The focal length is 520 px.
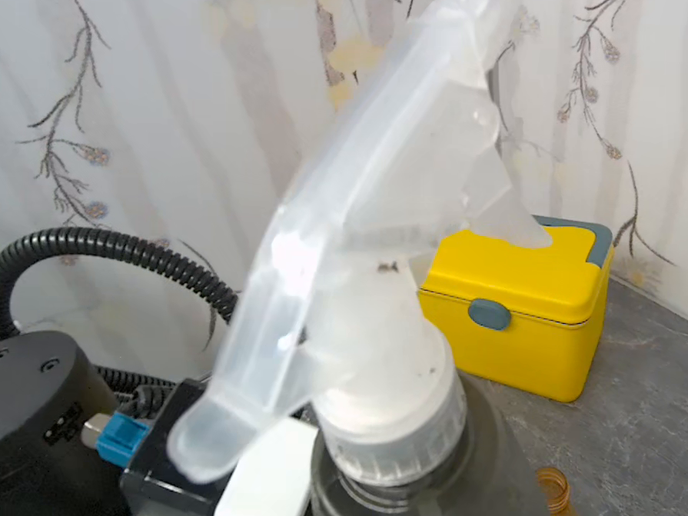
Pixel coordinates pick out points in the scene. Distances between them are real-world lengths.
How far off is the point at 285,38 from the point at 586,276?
0.472 metres

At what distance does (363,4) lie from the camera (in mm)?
734

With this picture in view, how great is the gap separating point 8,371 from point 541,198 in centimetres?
80.2

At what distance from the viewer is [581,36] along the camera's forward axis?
2.227 feet

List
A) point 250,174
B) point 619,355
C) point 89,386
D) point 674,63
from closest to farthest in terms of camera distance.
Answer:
point 89,386 < point 674,63 < point 619,355 < point 250,174

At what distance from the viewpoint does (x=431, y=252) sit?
0.103 metres

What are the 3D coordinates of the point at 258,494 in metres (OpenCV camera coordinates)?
(-0.021, 0.056, 0.136)

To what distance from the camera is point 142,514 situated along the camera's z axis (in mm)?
148

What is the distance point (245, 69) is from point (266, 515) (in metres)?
0.644

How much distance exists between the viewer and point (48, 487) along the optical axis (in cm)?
20.0

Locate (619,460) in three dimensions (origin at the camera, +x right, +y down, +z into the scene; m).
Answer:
(0.301, 0.205, 0.522)

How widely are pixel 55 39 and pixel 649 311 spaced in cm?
78.6

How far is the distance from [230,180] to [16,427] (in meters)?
0.583

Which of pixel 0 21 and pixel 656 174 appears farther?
pixel 656 174

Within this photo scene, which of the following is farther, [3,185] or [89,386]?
[3,185]

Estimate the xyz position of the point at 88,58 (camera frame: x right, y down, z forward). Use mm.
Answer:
(-274, -204, 629)

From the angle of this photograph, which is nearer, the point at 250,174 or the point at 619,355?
the point at 619,355

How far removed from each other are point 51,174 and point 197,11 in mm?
244

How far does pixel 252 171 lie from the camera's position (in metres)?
0.756

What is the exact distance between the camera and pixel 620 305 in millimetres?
702

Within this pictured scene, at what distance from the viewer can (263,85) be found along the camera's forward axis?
71.8 cm

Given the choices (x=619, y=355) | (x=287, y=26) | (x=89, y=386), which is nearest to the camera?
(x=89, y=386)

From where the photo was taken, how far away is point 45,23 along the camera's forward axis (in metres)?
0.603
